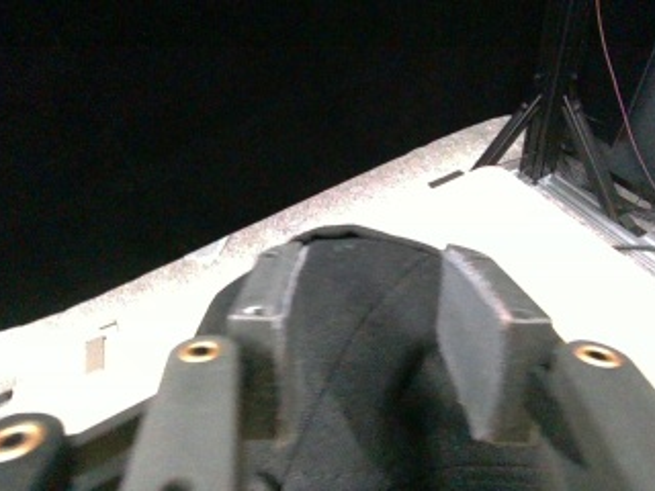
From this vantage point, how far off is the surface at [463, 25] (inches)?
42.4 in
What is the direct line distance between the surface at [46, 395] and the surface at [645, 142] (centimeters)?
139.7 cm
